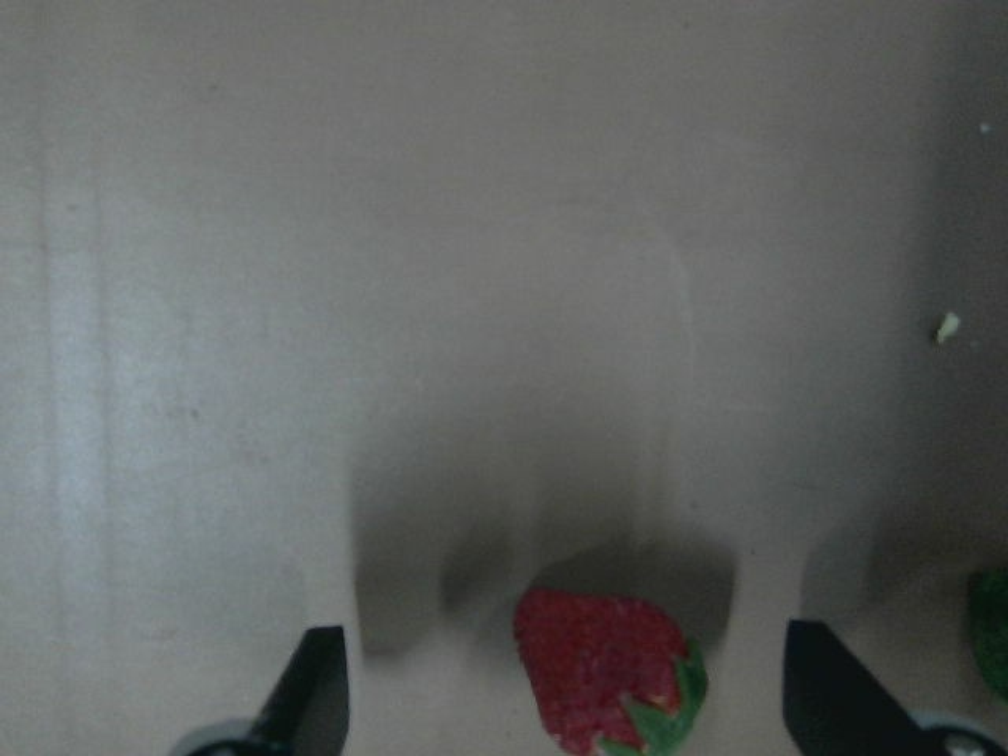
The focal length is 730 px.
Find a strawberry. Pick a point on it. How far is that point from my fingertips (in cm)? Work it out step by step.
Where the fingertips would meet: pixel (561, 643), depth ≈ 16.0 cm
Strawberry: pixel (618, 676), depth ≈ 13.0 cm
Ahead = object depth − fingertip depth = 13.0 − 16.0 = -3.0 cm
Right of the fingertips ≈ 0.8 cm
Down from the fingertips ≈ -0.5 cm
Straight-line distance = √(ahead² + right² + down²) = √((-3.0)² + 0.8² + (-0.5)²) = 3.1 cm
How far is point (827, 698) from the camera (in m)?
0.126
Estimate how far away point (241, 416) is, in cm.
14.2
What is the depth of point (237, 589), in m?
0.150
